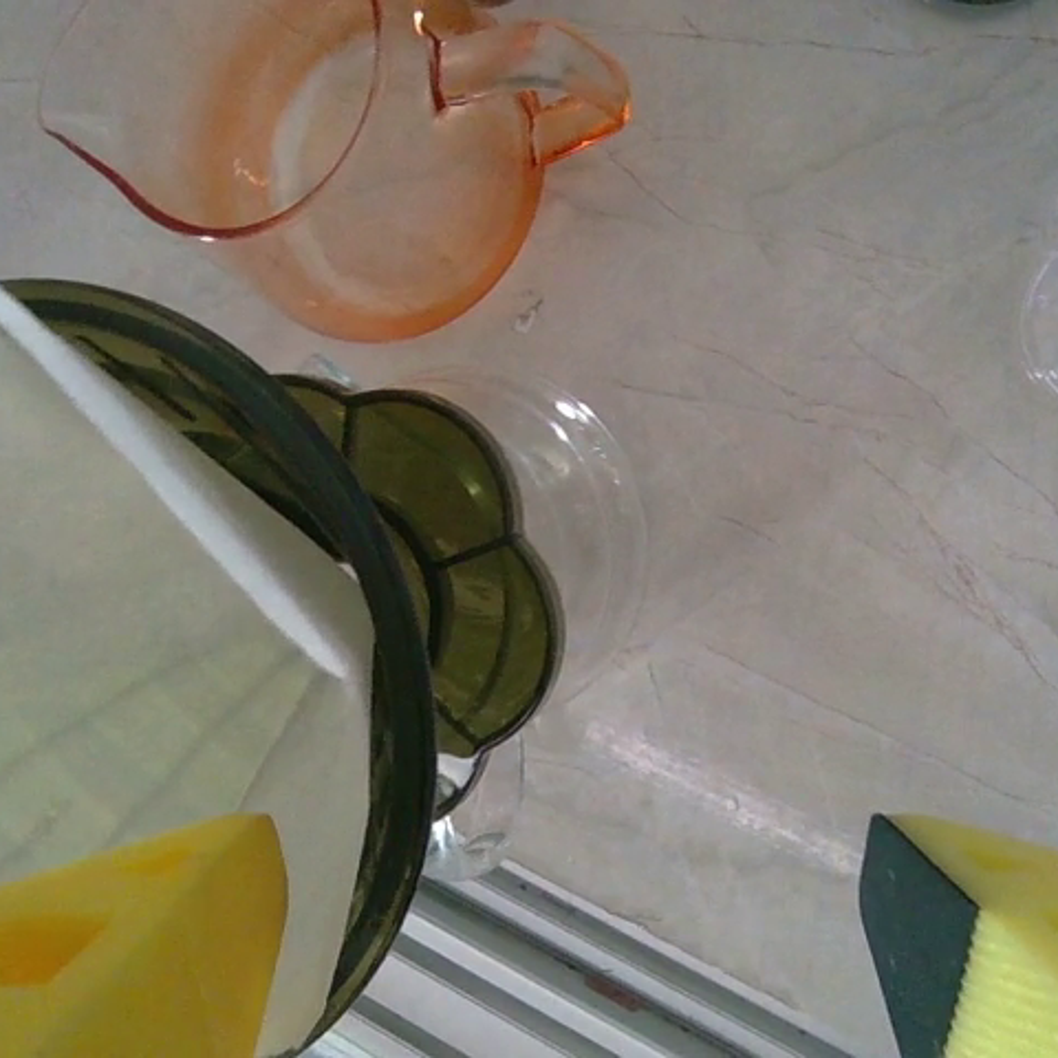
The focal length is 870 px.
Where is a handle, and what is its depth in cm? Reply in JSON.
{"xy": [543, 60], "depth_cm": 18.2}
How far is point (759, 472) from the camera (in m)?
0.25
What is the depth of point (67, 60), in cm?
29.0
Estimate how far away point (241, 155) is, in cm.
27.9
